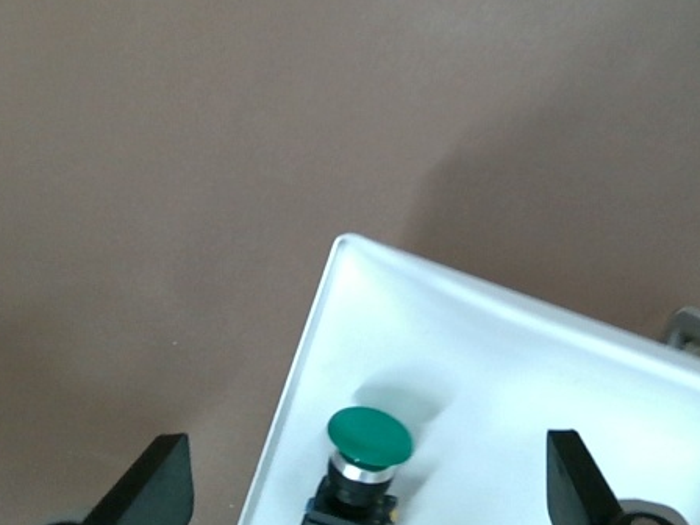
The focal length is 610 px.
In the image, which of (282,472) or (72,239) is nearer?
(282,472)

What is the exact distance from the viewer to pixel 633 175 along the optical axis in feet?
1.06

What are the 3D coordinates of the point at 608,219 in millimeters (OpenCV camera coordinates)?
(147, -24, 330)

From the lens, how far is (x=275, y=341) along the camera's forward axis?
1.214ft

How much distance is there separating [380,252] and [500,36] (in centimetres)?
14.8

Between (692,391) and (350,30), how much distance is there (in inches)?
9.93

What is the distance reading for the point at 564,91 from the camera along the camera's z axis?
1.050 ft

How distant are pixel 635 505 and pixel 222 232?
25.9 cm

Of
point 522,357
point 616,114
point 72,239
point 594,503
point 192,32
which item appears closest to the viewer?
point 594,503

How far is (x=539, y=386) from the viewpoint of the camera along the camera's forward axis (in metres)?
0.27

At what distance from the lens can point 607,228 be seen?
331 millimetres

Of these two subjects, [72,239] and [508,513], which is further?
[72,239]

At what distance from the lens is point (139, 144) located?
35.9 cm

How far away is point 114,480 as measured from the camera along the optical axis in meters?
0.40

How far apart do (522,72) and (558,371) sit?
163 mm

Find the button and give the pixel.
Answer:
(367, 461)

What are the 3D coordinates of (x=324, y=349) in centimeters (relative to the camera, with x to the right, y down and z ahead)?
(-1.1, 3.9, 28.0)

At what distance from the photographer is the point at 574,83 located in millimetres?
319
